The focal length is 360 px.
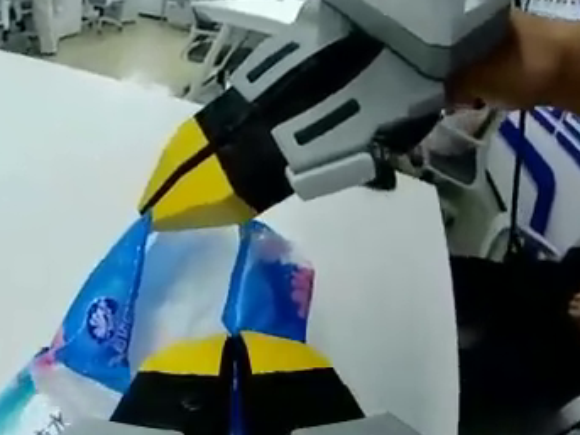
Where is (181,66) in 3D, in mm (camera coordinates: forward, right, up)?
(2920, -962, 1359)

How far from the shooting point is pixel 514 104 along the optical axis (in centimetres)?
13.8

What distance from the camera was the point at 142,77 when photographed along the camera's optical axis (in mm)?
2555

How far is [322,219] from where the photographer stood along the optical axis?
16.91 inches

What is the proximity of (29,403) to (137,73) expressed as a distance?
116.36 inches

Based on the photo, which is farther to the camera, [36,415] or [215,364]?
[36,415]

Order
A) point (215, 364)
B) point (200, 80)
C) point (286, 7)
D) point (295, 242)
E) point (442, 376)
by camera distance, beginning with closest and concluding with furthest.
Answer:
1. point (215, 364)
2. point (442, 376)
3. point (295, 242)
4. point (200, 80)
5. point (286, 7)

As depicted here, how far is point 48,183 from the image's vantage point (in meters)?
0.340

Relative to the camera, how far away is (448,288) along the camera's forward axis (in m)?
0.391

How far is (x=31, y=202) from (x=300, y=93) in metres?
0.331

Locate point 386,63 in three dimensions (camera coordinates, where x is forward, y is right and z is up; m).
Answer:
(0.118, 0.037, 0.054)

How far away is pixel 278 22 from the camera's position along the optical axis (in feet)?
5.616

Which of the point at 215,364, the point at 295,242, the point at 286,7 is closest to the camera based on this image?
the point at 215,364

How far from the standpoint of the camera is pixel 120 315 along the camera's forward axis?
114 millimetres

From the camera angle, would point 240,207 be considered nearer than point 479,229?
Yes

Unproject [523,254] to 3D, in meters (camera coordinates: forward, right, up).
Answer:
(0.839, 0.654, -0.122)

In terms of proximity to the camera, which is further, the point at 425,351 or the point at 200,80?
the point at 200,80

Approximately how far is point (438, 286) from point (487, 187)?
2.735m

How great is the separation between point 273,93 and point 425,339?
0.960 feet

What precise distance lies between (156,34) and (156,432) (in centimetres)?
451.9

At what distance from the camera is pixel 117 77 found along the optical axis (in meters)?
2.450

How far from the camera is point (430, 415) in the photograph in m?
0.259

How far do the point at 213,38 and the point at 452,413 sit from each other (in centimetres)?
219.8
